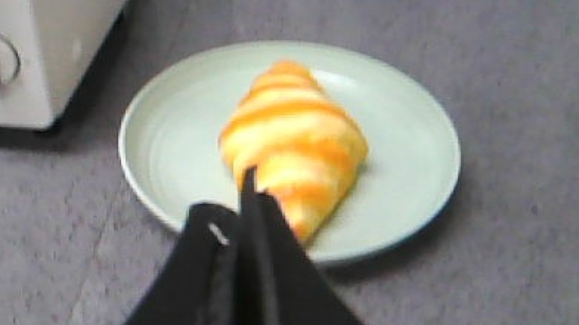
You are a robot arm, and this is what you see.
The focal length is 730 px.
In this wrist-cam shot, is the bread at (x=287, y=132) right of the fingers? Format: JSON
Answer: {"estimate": true}
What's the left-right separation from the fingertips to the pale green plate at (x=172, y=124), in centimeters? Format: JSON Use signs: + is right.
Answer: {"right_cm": -3.7}
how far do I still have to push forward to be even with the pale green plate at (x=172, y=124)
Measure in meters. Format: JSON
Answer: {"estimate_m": 0.322}
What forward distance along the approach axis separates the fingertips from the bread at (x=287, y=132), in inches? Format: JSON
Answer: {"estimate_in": 10.2}
